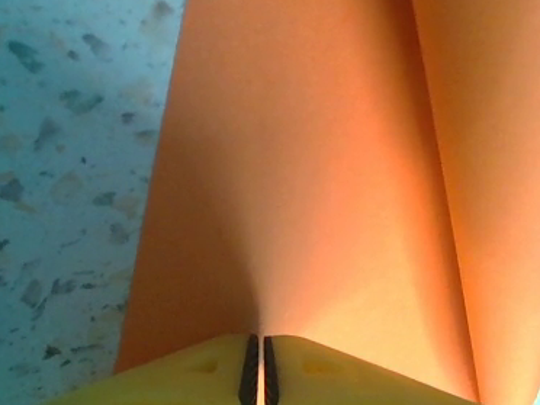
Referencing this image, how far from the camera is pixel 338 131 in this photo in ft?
0.271

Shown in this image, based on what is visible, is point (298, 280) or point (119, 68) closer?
point (119, 68)

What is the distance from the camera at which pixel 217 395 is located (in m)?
0.070

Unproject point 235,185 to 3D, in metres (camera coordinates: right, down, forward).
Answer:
(-0.005, -0.002, 0.077)

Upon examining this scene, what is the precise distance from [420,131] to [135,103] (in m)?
0.050

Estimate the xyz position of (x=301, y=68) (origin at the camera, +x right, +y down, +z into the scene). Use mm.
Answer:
(4, -18, 74)

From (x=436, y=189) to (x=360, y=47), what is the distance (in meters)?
0.035

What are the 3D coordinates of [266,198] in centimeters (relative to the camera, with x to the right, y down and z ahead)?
(-0.1, -0.1, 8.1)

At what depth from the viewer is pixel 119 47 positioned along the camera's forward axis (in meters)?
0.059

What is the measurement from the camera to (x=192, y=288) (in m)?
0.081

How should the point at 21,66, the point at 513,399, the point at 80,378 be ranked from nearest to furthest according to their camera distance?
the point at 21,66 → the point at 80,378 → the point at 513,399

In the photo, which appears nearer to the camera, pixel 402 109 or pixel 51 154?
pixel 51 154

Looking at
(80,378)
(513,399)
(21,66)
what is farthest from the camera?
(513,399)

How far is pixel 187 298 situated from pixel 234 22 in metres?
0.039

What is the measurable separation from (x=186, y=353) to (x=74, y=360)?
0.015 meters

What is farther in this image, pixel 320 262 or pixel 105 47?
pixel 320 262

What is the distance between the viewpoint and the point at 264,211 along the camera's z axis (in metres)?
0.082

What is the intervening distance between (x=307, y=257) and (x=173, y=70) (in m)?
0.040

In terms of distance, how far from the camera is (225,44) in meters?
0.066

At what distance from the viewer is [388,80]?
0.084 m

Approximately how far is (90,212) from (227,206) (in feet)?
0.062

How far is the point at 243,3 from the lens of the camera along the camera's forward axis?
0.065 meters

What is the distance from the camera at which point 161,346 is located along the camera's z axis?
0.274 feet
